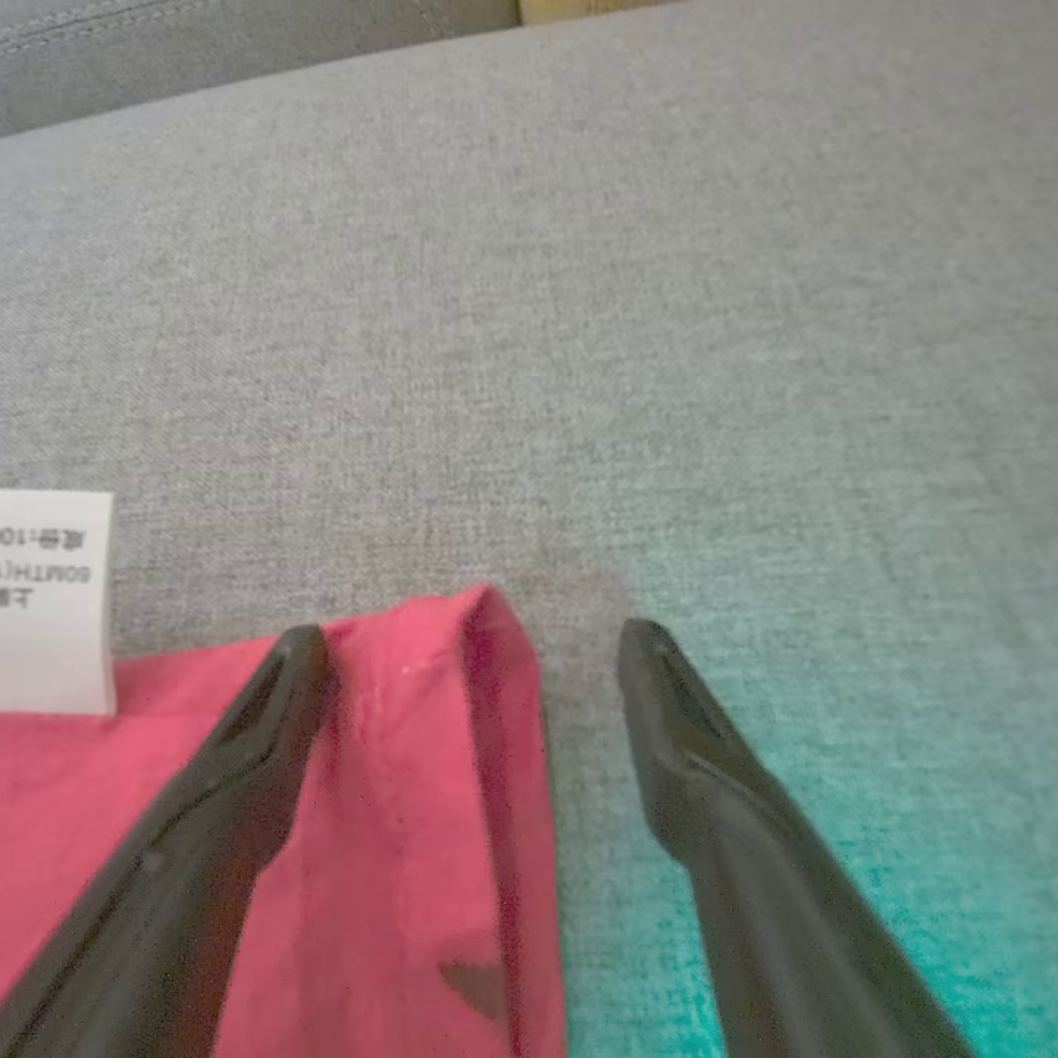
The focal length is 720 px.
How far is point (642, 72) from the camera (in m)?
0.172
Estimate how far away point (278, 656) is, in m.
0.096
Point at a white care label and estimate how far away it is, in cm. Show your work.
Position in the image: (6, 541)
Endpoints: (10, 711), (15, 490)
Size in pixels = sqrt((15 - 10)**2 + (711 - 490)**2) = 221 px
Physical size ~ 3.1 cm
Distance = focal length * physical size / size in pixels = 720 * 3.1 / 221 = 10.1 cm
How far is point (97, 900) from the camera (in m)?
0.065
